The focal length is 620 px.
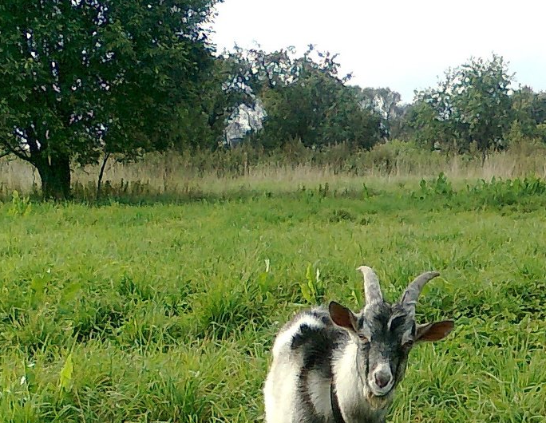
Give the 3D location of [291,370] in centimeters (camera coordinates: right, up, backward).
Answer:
(7, -62, -239)

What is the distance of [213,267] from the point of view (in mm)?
5239

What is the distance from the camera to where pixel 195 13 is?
13846 mm

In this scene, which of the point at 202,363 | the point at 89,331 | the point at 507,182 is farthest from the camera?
the point at 507,182

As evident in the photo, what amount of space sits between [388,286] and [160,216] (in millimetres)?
5341

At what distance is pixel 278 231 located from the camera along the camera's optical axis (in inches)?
298

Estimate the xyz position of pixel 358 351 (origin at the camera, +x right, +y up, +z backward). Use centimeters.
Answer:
(27, -45, -197)

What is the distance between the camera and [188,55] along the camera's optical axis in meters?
13.9

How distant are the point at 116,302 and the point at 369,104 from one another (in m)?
33.4

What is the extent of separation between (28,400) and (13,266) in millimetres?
2610

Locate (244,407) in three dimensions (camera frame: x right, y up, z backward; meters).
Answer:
(-0.14, -1.00, -3.12)

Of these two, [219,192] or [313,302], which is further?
[219,192]

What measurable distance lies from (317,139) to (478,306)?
24.7 metres

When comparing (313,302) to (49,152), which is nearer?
(313,302)

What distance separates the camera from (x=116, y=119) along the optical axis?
12.4 meters

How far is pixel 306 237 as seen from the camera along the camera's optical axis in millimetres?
6960

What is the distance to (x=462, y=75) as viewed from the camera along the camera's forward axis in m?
28.9

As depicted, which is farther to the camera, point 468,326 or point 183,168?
point 183,168

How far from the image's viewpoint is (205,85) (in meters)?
14.3

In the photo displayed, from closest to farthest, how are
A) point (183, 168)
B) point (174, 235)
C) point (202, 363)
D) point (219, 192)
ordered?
point (202, 363) < point (174, 235) < point (219, 192) < point (183, 168)

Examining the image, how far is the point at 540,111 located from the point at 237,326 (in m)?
32.7

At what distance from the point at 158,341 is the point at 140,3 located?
32.9ft

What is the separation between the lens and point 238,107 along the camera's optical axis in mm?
28572
